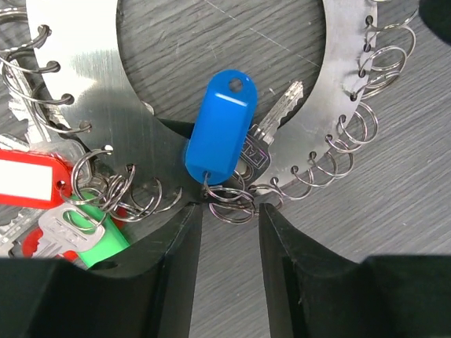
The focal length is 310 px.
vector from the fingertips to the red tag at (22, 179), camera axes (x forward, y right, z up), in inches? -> (-1.1, -3.2, 0.6)
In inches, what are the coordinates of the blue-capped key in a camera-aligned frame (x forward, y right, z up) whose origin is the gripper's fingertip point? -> (-1.0, 0.0, 1.7)
